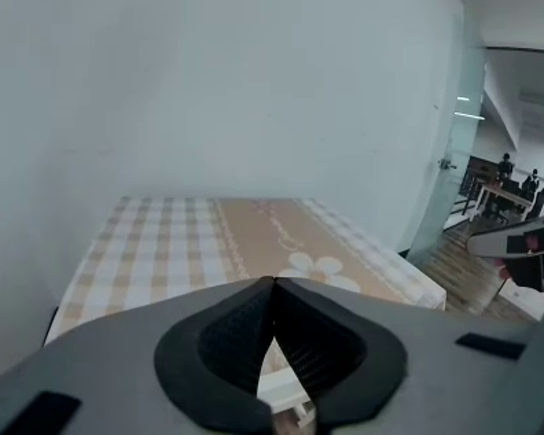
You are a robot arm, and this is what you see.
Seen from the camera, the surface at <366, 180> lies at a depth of 114 cm.
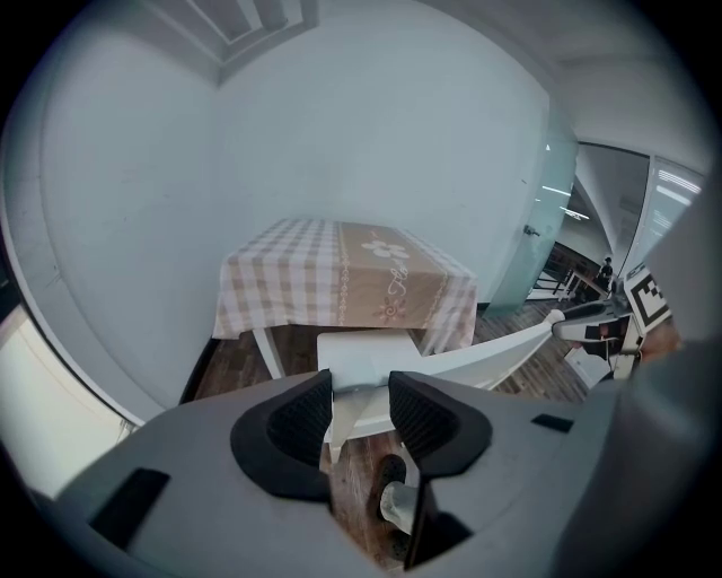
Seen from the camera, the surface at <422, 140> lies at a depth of 82 cm.
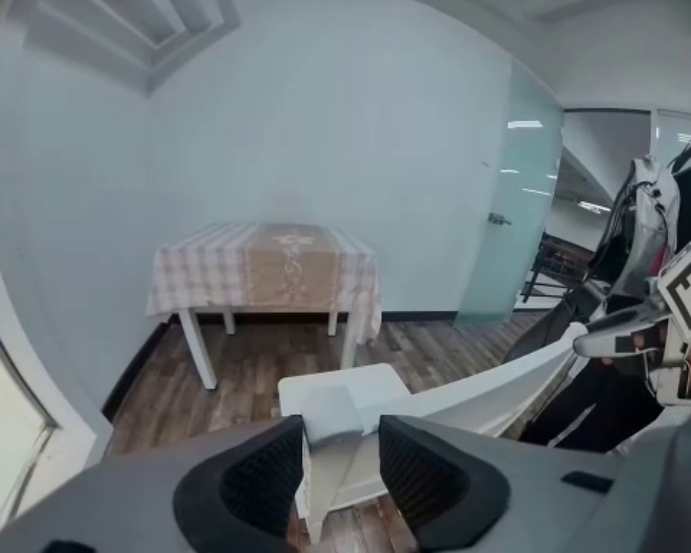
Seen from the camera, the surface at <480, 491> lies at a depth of 4 cm.
